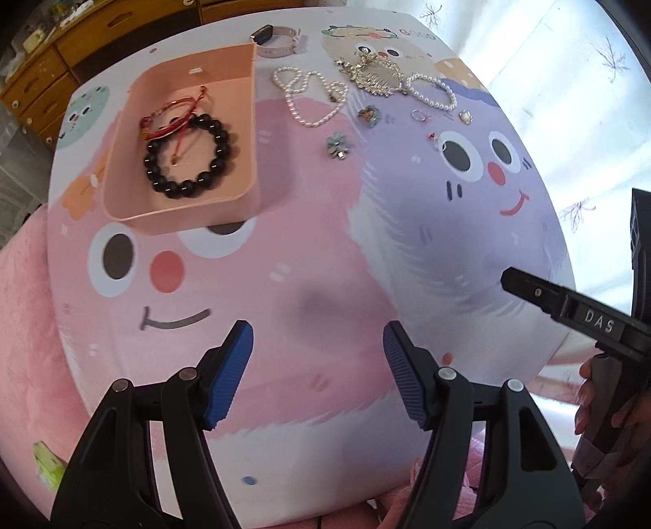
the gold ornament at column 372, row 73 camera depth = 24.4 cm
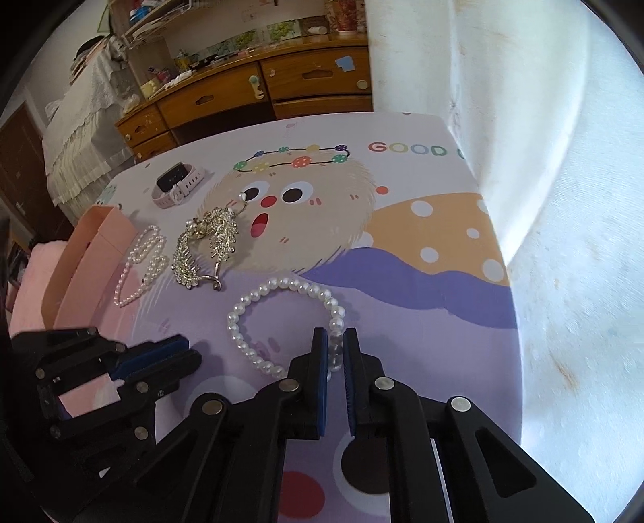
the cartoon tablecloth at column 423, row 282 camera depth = 15.3 cm
